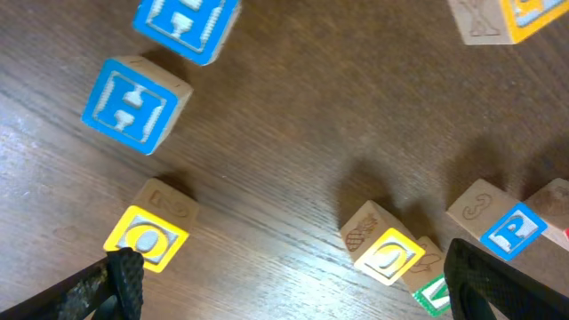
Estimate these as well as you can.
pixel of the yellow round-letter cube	(146, 239)
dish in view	False
